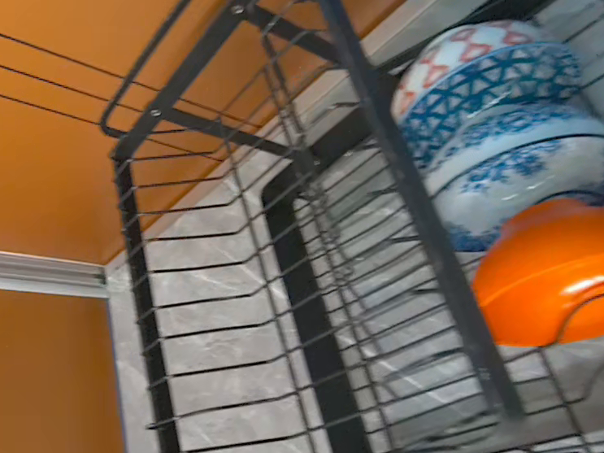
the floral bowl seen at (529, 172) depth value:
394 millimeters
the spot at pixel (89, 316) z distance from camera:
888 millimeters
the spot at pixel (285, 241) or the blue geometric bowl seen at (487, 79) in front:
the blue geometric bowl seen at (487, 79)
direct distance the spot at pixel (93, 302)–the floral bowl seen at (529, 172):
726 millimeters
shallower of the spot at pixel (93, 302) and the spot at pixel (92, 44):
the spot at pixel (92, 44)
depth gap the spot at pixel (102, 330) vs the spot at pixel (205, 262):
181 millimeters
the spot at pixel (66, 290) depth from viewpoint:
865 millimeters
